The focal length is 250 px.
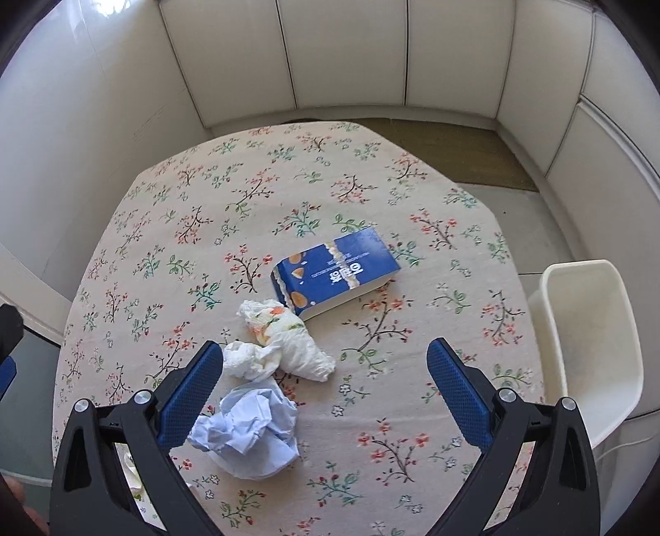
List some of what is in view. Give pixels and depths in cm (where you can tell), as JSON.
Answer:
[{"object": "white plastic bin", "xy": [590, 342]}, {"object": "floral tablecloth", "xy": [289, 186], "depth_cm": 29.5}, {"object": "crumpled white printed napkin", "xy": [285, 342], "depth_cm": 17.7}, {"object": "blue snack box", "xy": [334, 272], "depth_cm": 21.4}, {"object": "crumpled pale blue paper ball", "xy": [252, 429], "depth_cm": 12.4}]

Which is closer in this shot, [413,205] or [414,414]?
[414,414]

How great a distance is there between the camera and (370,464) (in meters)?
0.149

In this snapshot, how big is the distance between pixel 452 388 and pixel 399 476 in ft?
0.413

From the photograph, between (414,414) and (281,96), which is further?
(281,96)

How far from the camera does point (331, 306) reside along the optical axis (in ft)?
0.698

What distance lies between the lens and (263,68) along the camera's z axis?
2.108ft

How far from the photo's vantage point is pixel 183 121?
2.292ft

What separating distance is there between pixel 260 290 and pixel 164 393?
16.9cm

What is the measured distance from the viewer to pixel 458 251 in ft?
0.764

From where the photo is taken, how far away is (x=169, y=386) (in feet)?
0.231

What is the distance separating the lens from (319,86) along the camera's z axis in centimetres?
71.7

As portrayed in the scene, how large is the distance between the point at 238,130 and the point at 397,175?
0.881 meters

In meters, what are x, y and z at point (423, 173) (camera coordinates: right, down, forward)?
(0.132, -0.133, 0.305)

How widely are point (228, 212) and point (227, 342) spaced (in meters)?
0.156

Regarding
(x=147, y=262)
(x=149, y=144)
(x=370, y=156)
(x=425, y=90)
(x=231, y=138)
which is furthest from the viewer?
(x=425, y=90)

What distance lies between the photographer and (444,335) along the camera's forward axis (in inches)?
7.62

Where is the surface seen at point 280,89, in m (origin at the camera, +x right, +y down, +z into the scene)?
(-0.160, -0.654, 0.727)
